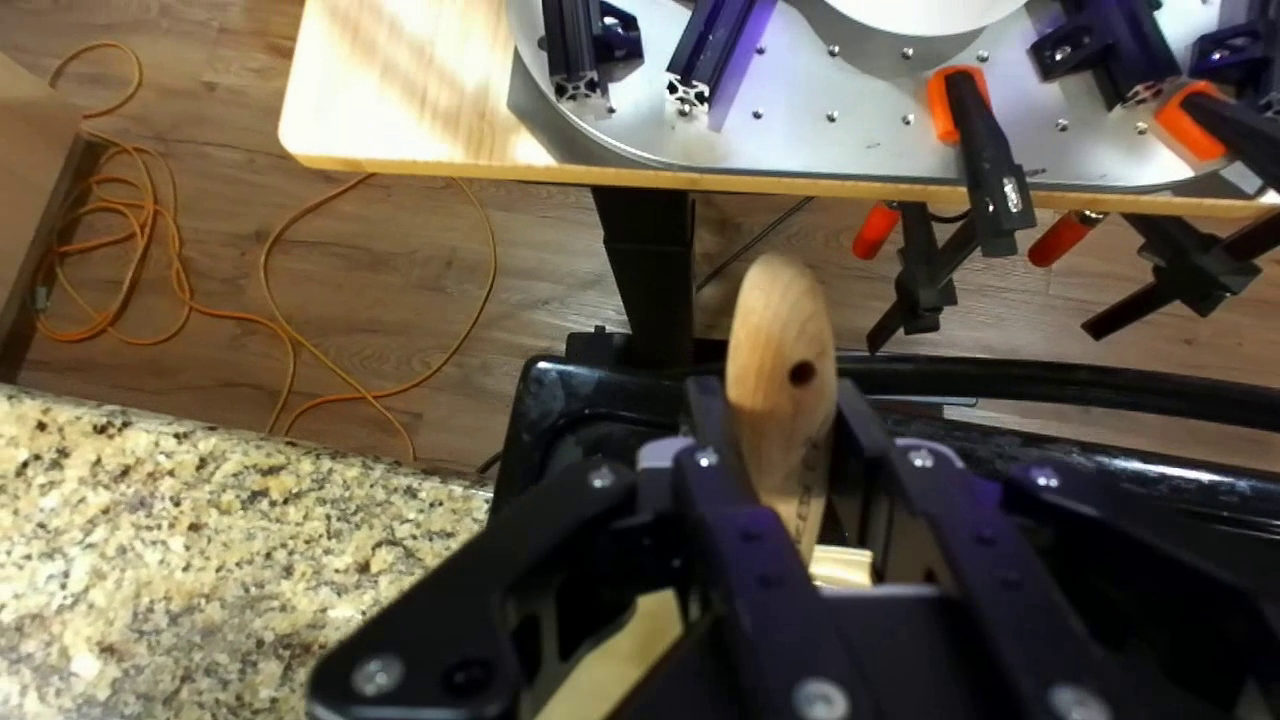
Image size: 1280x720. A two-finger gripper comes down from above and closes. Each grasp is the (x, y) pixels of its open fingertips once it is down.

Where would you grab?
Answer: [[919, 176], [1042, 163]]

